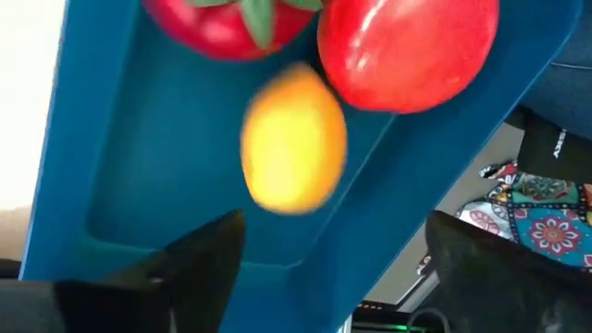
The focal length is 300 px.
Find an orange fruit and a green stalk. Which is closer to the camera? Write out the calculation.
Orange fruit: pixel (294, 149), depth ≈ 15.7 cm
Green stalk: pixel (260, 20), depth ≈ 11.1 cm
Compare the depths: 11.1 < 15.7
Answer: green stalk
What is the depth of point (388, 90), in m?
0.140
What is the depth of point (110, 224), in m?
0.203
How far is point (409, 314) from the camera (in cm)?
42.0
